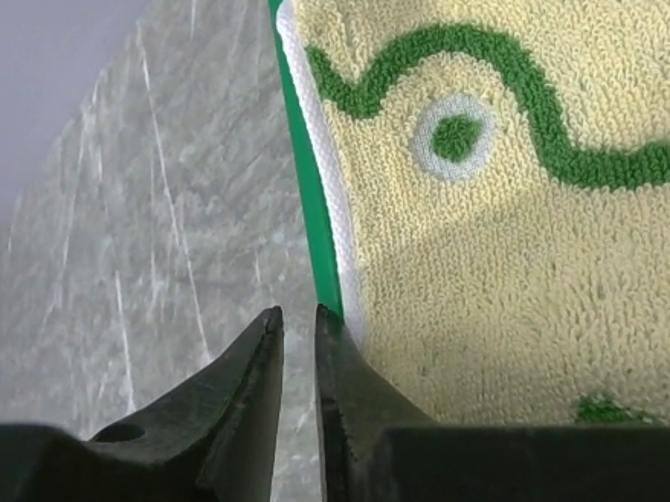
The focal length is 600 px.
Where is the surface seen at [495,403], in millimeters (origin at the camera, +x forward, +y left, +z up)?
(114, -30, -29)

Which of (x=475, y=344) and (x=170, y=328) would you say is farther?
(x=170, y=328)

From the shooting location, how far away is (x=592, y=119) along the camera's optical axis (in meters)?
0.11

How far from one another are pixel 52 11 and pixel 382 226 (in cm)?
37.2

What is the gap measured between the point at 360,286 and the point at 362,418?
6.2 cm

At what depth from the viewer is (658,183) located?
0.10 m

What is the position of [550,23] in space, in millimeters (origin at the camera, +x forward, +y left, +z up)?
(119, -42, 45)

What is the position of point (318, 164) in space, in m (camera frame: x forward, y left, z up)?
(0.155, 0.004, 0.022)

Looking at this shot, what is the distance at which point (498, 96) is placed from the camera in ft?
0.41

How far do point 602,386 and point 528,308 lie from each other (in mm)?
19

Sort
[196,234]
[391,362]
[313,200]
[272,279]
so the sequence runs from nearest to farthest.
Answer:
[391,362] → [313,200] → [272,279] → [196,234]

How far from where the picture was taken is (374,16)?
0.14m

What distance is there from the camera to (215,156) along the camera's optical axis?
327 mm

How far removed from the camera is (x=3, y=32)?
418 mm

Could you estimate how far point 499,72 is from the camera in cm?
12.5

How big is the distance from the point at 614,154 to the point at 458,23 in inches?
1.82

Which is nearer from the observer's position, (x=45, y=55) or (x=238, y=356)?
(x=238, y=356)

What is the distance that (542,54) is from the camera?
4.72 inches

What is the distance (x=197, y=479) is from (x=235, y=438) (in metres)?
0.02

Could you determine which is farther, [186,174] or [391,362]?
[186,174]

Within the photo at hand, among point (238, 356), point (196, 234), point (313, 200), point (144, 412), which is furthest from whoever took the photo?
point (196, 234)

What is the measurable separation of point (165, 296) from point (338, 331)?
0.872 ft

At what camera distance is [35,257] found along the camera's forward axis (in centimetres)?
60.7
